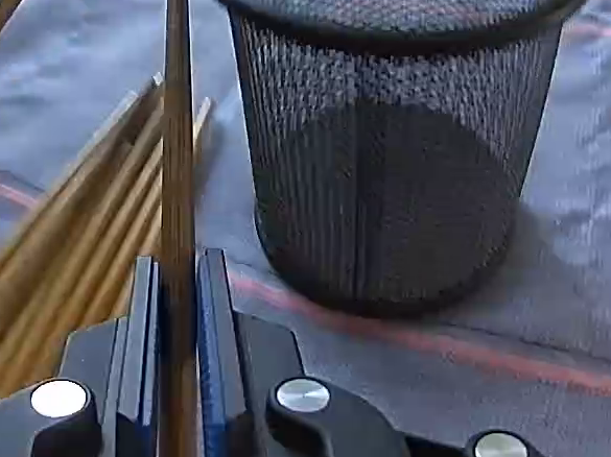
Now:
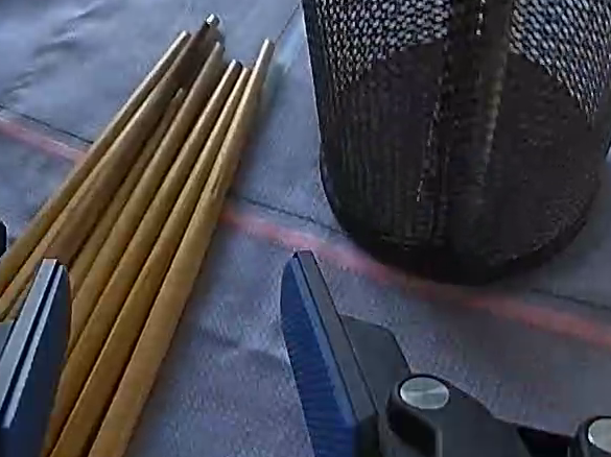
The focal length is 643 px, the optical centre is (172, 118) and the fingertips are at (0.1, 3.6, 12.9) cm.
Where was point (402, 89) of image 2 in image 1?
[324, 144]
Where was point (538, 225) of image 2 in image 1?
[454, 265]
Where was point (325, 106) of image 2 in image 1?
[258, 160]
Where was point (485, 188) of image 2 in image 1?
[400, 232]
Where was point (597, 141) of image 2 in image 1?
[507, 189]
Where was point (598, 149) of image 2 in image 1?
[509, 196]
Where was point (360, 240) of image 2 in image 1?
[291, 280]
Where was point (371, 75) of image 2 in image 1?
[296, 132]
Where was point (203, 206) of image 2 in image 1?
[147, 248]
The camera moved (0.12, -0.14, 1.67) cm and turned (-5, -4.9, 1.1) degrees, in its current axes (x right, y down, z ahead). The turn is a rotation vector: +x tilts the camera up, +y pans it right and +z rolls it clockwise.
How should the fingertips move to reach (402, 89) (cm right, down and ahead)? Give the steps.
In image 1: (324, 144)
Lens distortion: too large to triangulate
Depth ≈ 11.0 cm
Right of the camera ≈ 4.1 cm
Down from the camera ≈ -0.5 cm
Offset = (right, down, depth) − fingertips = (4.1, -0.5, 11.0) − (0.1, 3.6, 12.9) = (4.0, -4.1, -1.9) cm
If I closed now, would that point be between the fingertips? no
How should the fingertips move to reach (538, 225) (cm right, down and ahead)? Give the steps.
In image 1: (454, 265)
Lens distortion: too large to triangulate
Depth ≈ 12.9 cm
Right of the camera ≈ 8.4 cm
Down from the camera ≈ 2.5 cm
Offset = (right, down, depth) − fingertips = (8.4, 2.5, 12.9) − (0.1, 3.6, 12.9) = (8.3, -1.1, 0.0) cm
If I closed now, would that point be between the fingertips? no
